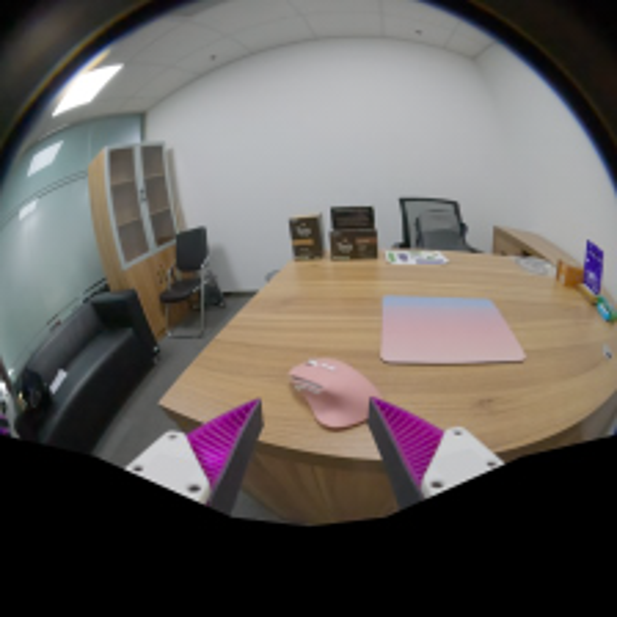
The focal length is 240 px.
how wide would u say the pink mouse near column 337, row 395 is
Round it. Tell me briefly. Something like 7 cm.
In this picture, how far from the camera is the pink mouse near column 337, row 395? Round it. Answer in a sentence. The camera is 25 cm from the pink mouse near column 337, row 395.
